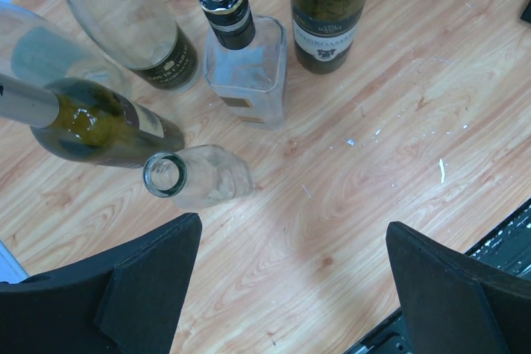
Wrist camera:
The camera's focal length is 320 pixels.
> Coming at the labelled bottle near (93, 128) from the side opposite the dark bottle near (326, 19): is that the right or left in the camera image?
left
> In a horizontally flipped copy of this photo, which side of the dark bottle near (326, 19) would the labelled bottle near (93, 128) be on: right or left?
right
